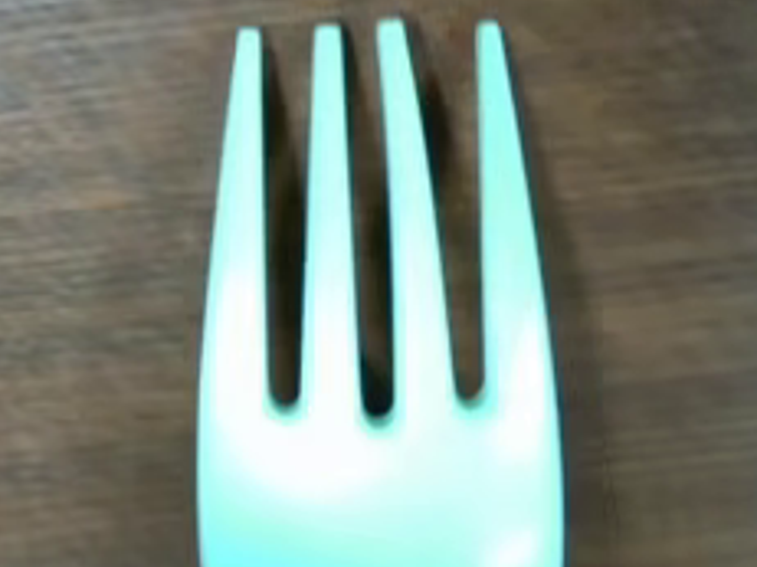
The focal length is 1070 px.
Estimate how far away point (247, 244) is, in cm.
7.3
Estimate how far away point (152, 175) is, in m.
0.073
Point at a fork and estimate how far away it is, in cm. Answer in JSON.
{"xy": [375, 512], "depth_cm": 7.8}
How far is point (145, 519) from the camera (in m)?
0.086
